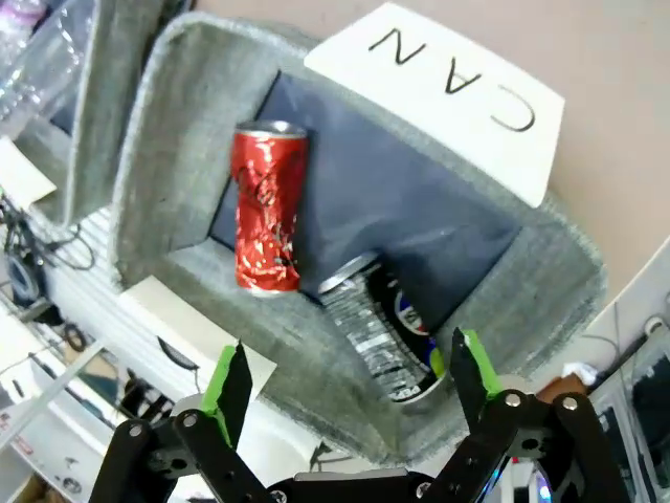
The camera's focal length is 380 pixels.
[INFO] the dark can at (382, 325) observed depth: 27.9 centimeters
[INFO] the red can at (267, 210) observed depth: 25.3 centimeters
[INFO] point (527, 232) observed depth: 25.0 centimeters
